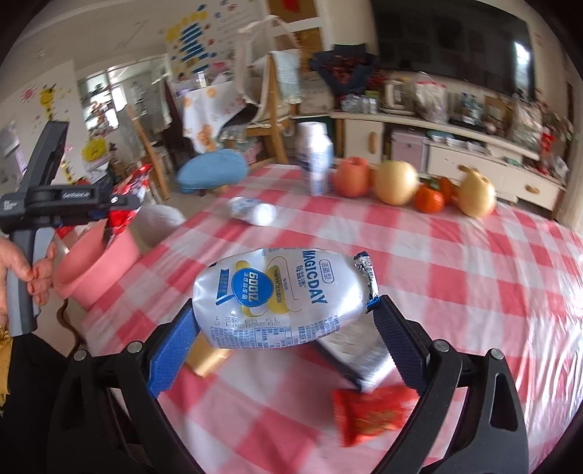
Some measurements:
Point to the silver-white MAGICDAY pouch, then give the depth in inches. column 281, row 295, 4.1 inches
Where in the image do you see a red packet, and how far from the camera (in inches)? column 122, row 220, 7.7 inches
